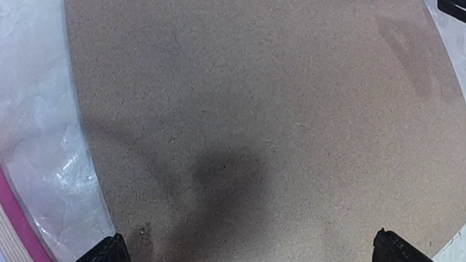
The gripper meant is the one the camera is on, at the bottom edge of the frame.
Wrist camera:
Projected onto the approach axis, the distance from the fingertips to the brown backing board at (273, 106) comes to 0.09 meters.
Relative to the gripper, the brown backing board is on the right.
